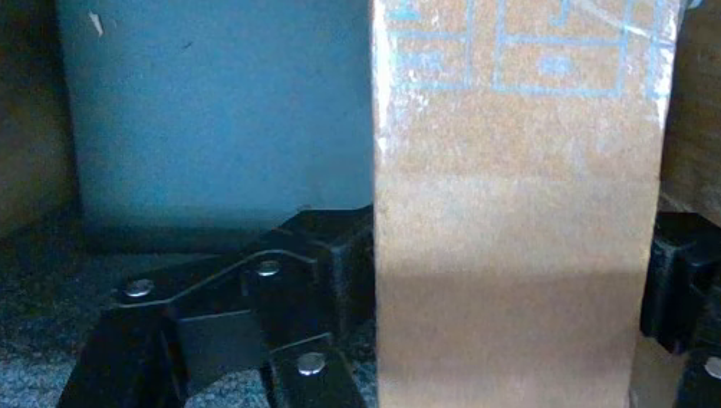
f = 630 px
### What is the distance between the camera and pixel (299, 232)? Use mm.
131 millimetres.

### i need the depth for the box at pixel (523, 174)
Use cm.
11.4 centimetres.

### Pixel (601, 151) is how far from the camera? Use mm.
111 millimetres.

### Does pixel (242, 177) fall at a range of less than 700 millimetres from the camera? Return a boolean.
True

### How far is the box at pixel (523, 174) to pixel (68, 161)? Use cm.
28.2 centimetres.

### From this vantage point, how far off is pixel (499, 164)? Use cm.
11.4 centimetres.

